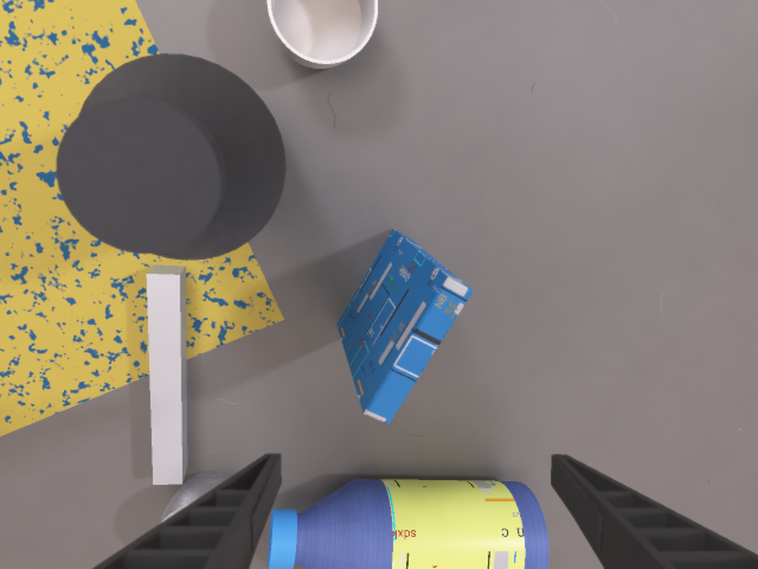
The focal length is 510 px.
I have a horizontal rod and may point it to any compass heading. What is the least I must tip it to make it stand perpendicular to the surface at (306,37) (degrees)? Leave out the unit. 90
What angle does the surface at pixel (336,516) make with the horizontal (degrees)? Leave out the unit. 73
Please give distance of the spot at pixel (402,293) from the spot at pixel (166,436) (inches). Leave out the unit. 6
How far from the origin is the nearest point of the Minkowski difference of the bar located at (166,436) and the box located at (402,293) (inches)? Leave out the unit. 3
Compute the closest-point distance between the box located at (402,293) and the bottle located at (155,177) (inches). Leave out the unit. 3
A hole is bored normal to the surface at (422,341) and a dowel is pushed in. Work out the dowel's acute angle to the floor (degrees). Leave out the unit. 90
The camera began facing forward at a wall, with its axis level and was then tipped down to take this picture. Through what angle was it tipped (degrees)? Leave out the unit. 70
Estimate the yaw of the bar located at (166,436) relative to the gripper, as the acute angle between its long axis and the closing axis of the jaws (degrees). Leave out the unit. 85
